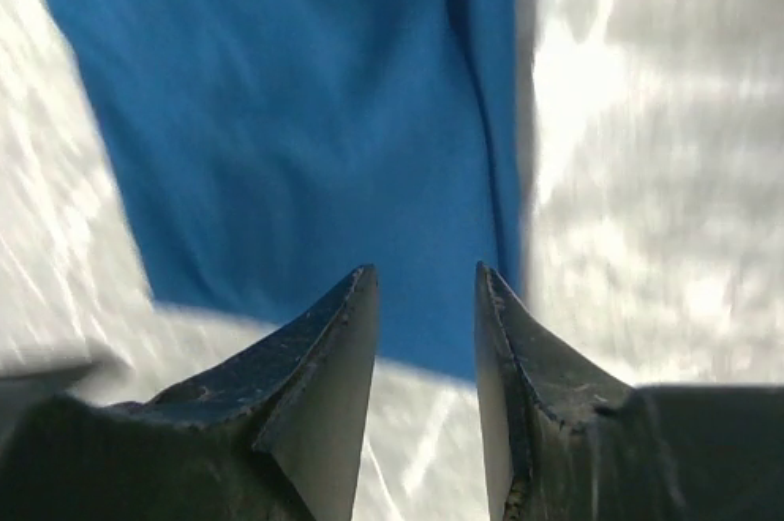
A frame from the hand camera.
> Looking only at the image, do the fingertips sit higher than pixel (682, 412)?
yes
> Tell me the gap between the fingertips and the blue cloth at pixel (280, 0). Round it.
roughly 13 centimetres
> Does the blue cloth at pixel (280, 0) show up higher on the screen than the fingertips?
yes
